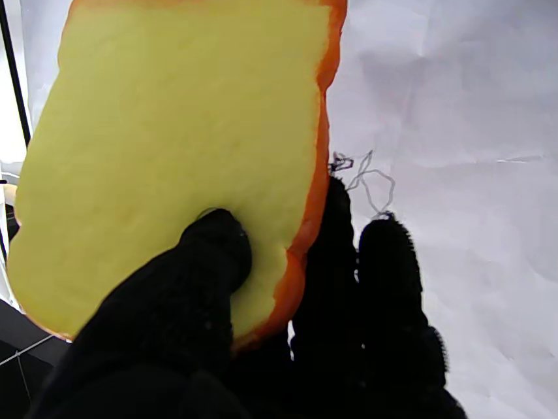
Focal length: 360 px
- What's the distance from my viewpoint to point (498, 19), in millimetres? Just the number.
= 636
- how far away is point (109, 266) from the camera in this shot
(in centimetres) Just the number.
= 10.8
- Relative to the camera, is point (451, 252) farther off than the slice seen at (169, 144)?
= Yes.
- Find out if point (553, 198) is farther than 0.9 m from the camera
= No.
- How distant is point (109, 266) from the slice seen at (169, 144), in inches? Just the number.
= 1.7
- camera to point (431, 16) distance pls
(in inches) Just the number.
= 27.0
